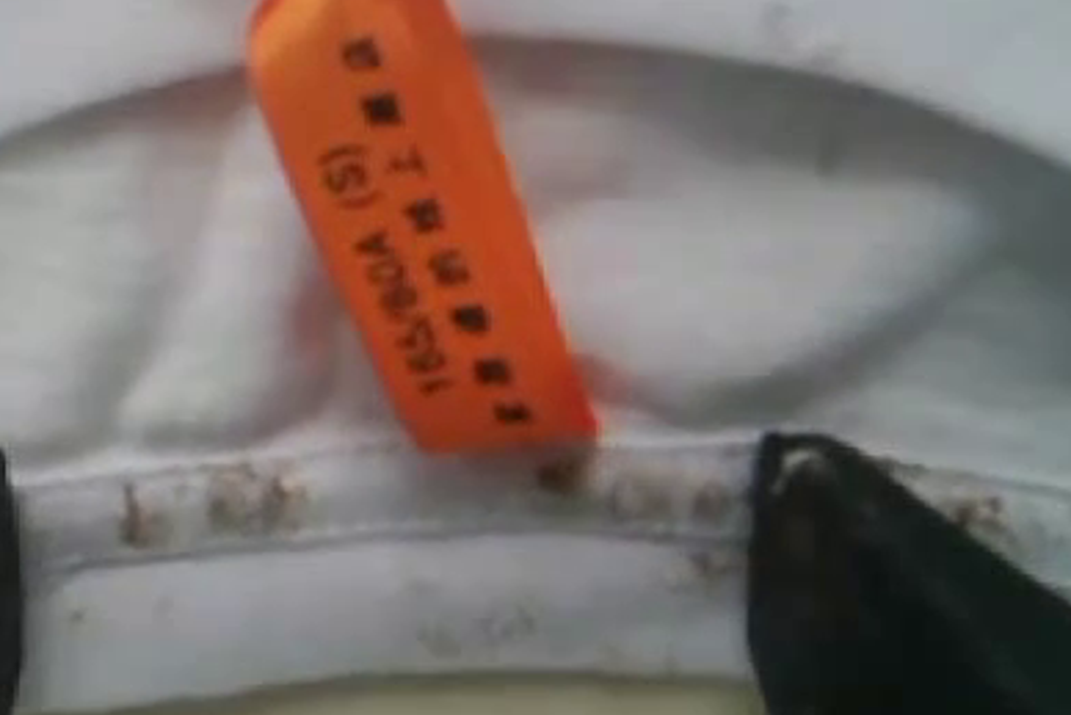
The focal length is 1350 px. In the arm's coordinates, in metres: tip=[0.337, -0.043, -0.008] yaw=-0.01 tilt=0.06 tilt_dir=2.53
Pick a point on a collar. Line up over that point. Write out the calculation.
Collar: at (404, 564)
Going straight down, the gripper lands at: (389, 498)
Offset right in the picture ≈ 0.002 m
Offset up in the picture ≈ -0.007 m
Picture right, in the arm's axes = (cos(yaw), sin(yaw)) = (cos(-0.01), sin(-0.01)) = (1.000, -0.010)
Picture up, in the arm's axes = (-sin(yaw), cos(yaw)) = (0.010, 1.000)
Move = offset right · picture right + offset up · picture up = 0.002 · (1.000, -0.010) + (-0.007) · (0.010, 1.000) = (0.002, -0.007) m
Target = tip + move = (0.337, -0.043) + (0.002, -0.007) = (0.339, -0.050) m
Length of the move = √(0.002² + (-0.007)²) = 0.007 m
Lined up before moving (within 0.02 m)? 0.007 < 0.02, so yes
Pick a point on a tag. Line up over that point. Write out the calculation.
Tag: at (415, 202)
Going straight down, the gripper lands at: (389, 498)
Offset right in the picture ≈ 0.003 m
Offset up in the picture ≈ 0.032 m
Picture right, in the arm's axes = (cos(yaw), sin(yaw)) = (cos(-0.01), sin(-0.01)) = (1.000, -0.010)
Picture up, in the arm's axes = (-sin(yaw), cos(yaw)) = (0.010, 1.000)
Move = offset right · picture right + offset up · picture up = 0.003 · (1.000, -0.010) + 0.032 · (0.010, 1.000) = (0.003, 0.032) m
Target = tip + move = (0.337, -0.043) + (0.003, 0.032) = (0.340, -0.011) m
Length of the move = √(0.003² + 0.032²) = 0.032 m
Lined up before moving (within 0.02 m)? 0.032 ≥ 0.02, so no
